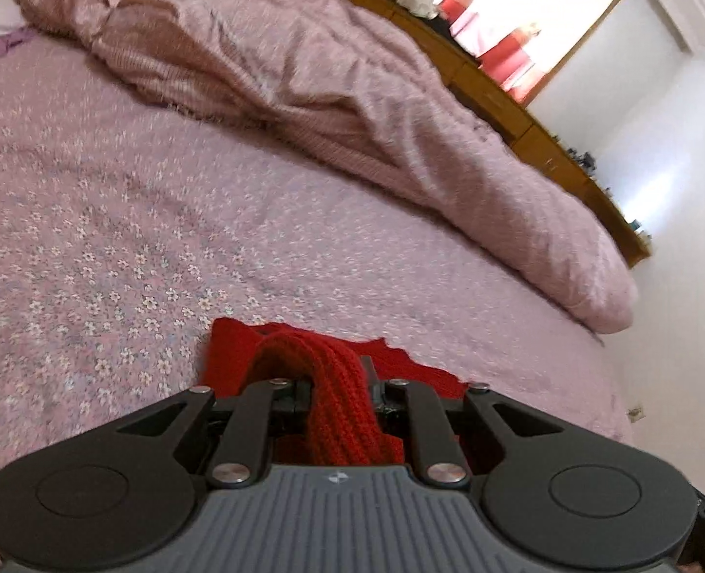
Now find how far the point at (x=236, y=127) is from the pink flower-print bedsheet at (x=96, y=246). (Unit: mm) Roughly is fine. Reply in plain English. Answer: I get 307 mm.
How far away from the viewer does the pink flower-print bedsheet at (x=96, y=246) sit, in mm? Roughly is fine. Reply in plain English. Answer: I'd estimate 248 mm.
How much distance separates the camera from the point at (x=286, y=258), in mm? Roughly is fine. Reply in plain English. Answer: Looks like 377 mm.
At what distance from the camera does the point at (x=236, y=127) appear, in mm? Roughly is fine. Reply in plain English. Answer: It's 477 mm away.
Which is nearer to us in this shot, the point at (x=483, y=87) or the point at (x=141, y=127)? Reply in plain English. Answer: That would be the point at (x=141, y=127).
Any idea how far the point at (x=483, y=87) is from the point at (x=479, y=73), in mm? Roughly is fine. Reply in plain English. Answer: Around 95 mm.
Relative to the camera, is the point at (x=168, y=393) farther off than the point at (x=479, y=73)? Answer: No.
